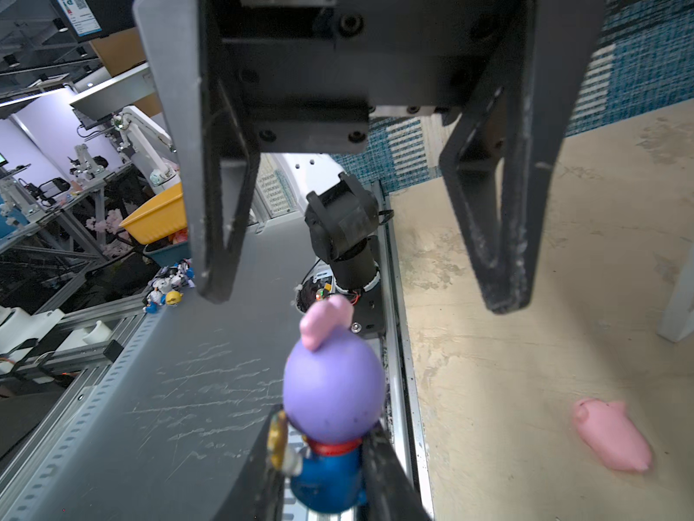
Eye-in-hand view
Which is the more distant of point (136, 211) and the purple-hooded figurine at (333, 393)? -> Point (136, 211).
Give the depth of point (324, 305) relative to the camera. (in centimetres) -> Approximately 7.9 cm.
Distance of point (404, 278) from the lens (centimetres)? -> Approximately 43.0 cm.
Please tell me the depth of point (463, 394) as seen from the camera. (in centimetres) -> Approximately 29.0 cm.
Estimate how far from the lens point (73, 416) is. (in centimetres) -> Approximately 43.1 cm.
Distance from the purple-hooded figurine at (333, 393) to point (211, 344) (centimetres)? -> Approximately 44.9 cm.
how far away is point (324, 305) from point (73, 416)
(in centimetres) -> Approximately 59.9 cm.
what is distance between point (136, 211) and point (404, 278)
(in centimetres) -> Approximately 64.4 cm.
